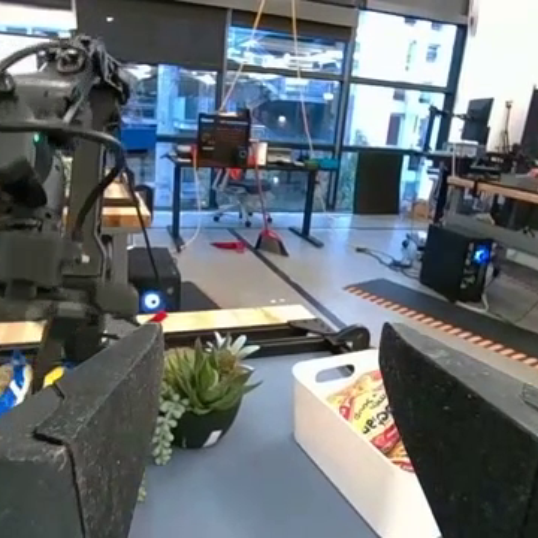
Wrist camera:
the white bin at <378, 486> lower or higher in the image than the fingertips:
lower
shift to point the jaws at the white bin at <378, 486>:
right: 4 inches / down: 10 inches
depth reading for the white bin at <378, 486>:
16 inches
